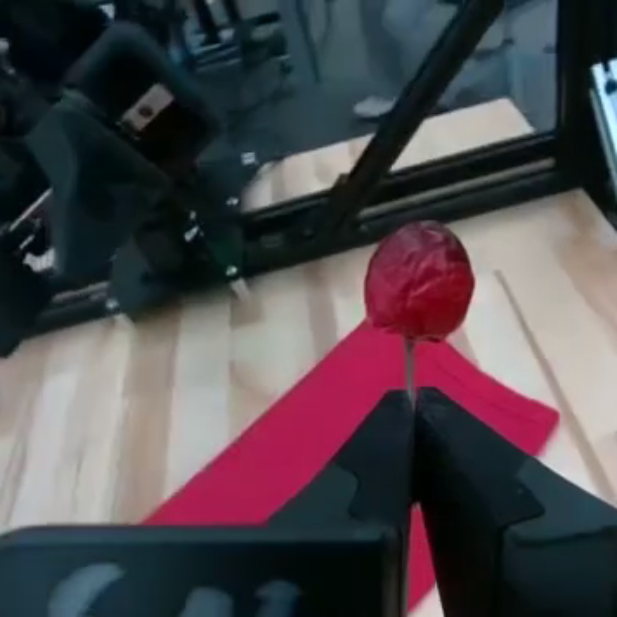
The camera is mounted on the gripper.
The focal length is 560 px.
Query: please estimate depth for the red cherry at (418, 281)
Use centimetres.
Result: 10.3 centimetres
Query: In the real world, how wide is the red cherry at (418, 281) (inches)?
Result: 0.8 inches
